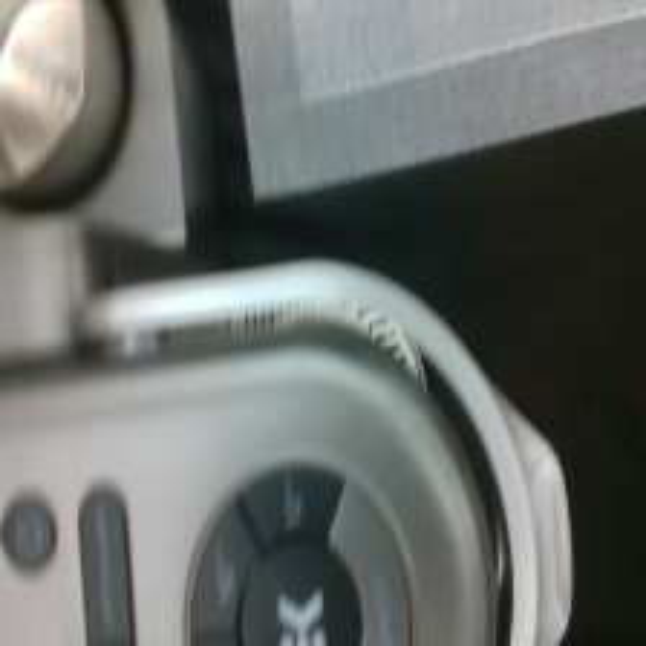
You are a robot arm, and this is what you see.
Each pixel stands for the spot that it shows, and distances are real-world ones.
| distance between pixel (509,30) and pixel (237,615) | 389 mm |
| pixel (462,390) z distance from camera | 200 mm |
| real distance pixel (462,390) to pixel (162,560) | 87 mm |
| pixel (324,413) depth from viewpoint | 181 mm |
| depth at pixel (64,36) | 400 mm |
| 3D distance between pixel (324,413) and pixel (503,183) | 342 mm |
| deeper object, pixel (509,30) vs pixel (162,560) | pixel (509,30) |
| pixel (503,183) depth | 491 mm |
